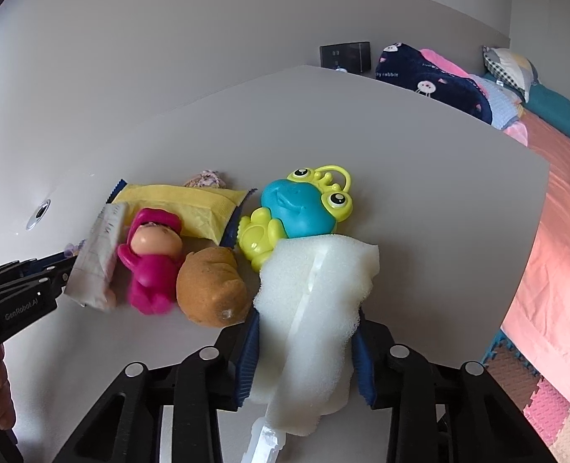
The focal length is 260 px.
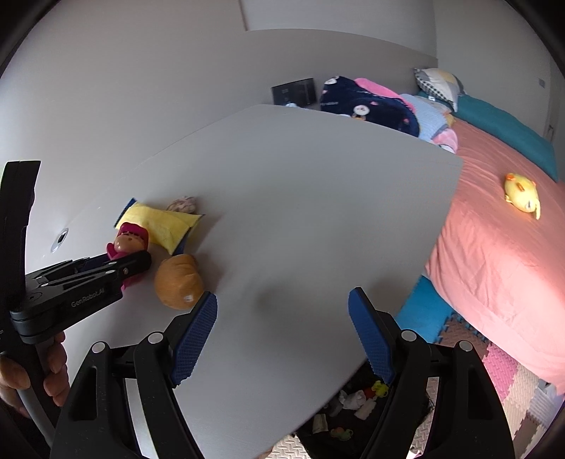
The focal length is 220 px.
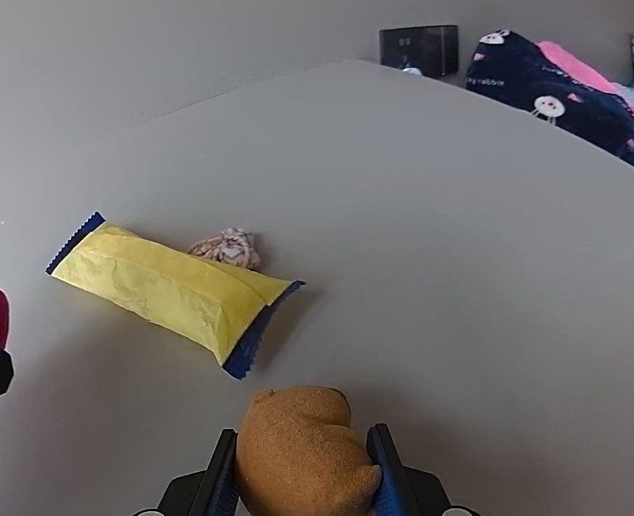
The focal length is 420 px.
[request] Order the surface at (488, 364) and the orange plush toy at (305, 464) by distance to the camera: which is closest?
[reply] the orange plush toy at (305, 464)
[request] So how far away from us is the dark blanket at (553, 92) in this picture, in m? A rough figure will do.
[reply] 0.50 m
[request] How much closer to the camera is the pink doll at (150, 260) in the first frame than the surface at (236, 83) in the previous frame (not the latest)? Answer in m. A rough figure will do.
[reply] 0.30 m
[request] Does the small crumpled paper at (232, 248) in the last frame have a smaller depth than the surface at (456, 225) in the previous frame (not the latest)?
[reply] yes
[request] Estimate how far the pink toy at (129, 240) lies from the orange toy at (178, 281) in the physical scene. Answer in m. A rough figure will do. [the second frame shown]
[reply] 0.08 m
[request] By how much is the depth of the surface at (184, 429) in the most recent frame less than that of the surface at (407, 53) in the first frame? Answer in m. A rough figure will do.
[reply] 0.31 m
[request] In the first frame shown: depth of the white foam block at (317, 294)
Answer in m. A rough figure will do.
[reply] 0.10 m
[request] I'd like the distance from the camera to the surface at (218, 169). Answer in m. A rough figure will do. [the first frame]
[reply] 0.23 m
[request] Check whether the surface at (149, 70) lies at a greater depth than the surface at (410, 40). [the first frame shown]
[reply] no
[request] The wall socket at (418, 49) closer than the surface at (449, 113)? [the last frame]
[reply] no
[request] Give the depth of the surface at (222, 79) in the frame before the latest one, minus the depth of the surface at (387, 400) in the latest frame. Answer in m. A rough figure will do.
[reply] 0.24 m
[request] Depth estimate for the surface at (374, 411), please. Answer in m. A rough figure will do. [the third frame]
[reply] 0.15 m
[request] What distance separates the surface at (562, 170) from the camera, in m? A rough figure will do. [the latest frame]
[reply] 0.28 m
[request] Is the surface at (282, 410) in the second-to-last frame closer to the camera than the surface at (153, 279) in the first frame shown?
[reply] yes
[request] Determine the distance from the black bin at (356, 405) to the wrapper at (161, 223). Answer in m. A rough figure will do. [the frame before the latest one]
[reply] 0.80 m
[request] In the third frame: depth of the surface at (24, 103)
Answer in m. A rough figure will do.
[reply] 0.31 m
